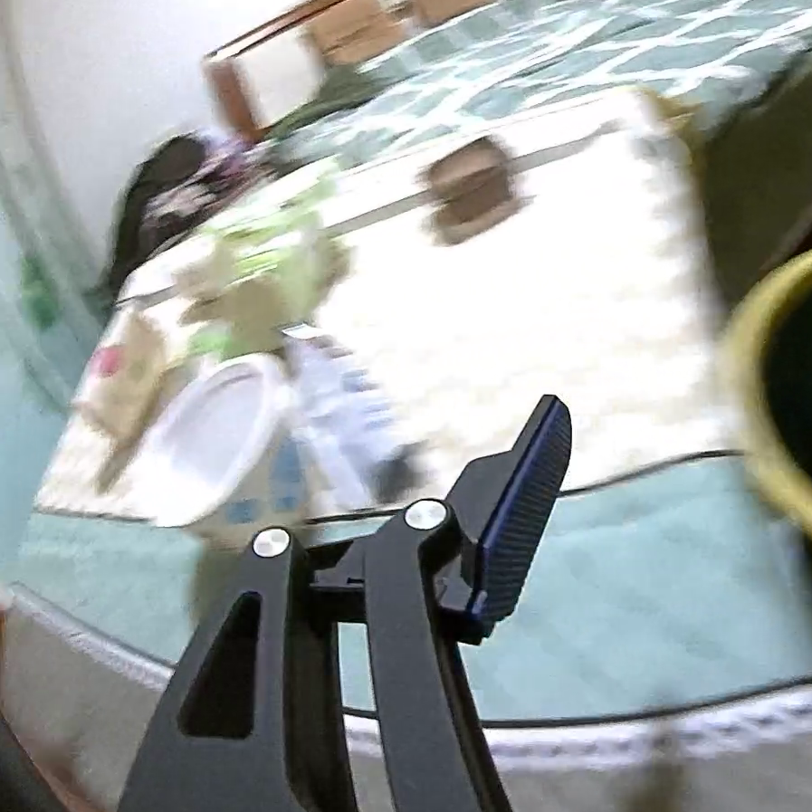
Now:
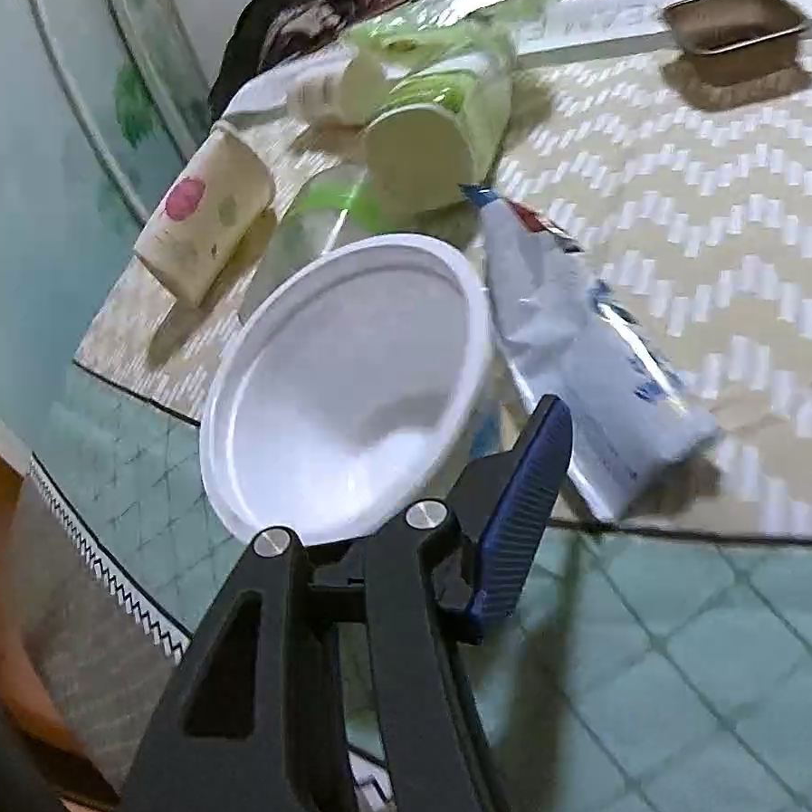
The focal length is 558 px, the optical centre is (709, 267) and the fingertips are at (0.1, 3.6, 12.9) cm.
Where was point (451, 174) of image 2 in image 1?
[278, 319]
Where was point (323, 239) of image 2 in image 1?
[199, 372]
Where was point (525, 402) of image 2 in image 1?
[314, 446]
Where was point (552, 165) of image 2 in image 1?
[348, 303]
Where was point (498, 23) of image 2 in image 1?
[308, 205]
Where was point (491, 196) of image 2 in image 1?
[295, 329]
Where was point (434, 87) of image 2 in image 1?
[259, 264]
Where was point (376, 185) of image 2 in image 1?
[231, 334]
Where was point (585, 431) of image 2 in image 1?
[348, 455]
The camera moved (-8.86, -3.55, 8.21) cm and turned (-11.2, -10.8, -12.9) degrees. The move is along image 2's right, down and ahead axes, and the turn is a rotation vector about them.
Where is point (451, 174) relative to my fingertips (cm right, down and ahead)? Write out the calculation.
Same point in image 1: (278, 319)
Lens distortion: too large to triangulate
Estimated depth: about 21.2 cm
Right of the camera: about -10.7 cm
Down from the camera: about -3.9 cm
Offset = (right, down, depth) - fingertips = (-10.7, -3.9, 21.2) - (0.1, 3.6, 12.9) = (-10.8, -7.5, 8.3) cm
If I closed now, would that point be between the fingertips? no
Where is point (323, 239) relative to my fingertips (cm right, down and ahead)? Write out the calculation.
Same point in image 1: (199, 372)
Lens distortion: significant, but it mostly cancels in the depth
With the camera's turn undone = (199, 372) rotated by (11.2, 10.8, 12.9) degrees = (367, 166)
Parallax in y = 166 - 239 = -73 px
Pixels from centre = 166 - 267 = -101 px
Depth = (focal length * move down - pixels from centre * move ahead) / parallax = (558 * (-3.55) - (-101) * 8.21) / (-73) = (-1980.9 - (-829.21)) / (-73) = -1151.69 / (-73) = 15.8 cm
Right of the camera: about -13.3 cm
Down from the camera: about -1.0 cm
Offset = (right, down, depth) - fingertips = (-13.3, -1.0, 15.8) - (0.1, 3.6, 12.9) = (-13.4, -4.6, 2.9) cm
If I closed now, would that point be between the fingertips? no
